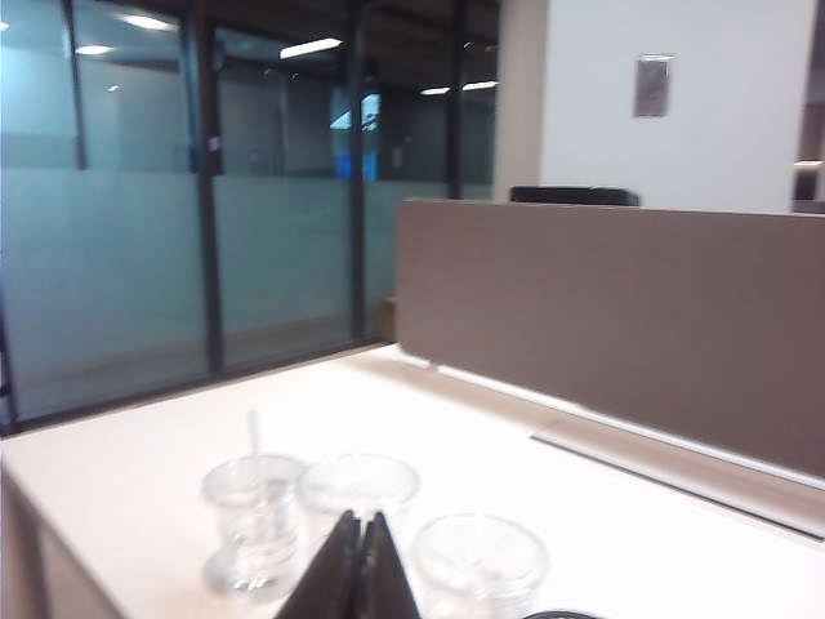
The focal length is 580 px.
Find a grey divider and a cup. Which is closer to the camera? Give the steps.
Grey divider: pixel (674, 321), depth ≈ 83.0 cm
Cup: pixel (480, 564), depth ≈ 38.5 cm
Comparison: 38.5 < 83.0
Closer: cup
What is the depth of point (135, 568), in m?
0.56
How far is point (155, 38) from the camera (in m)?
2.78
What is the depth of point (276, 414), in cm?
95.0
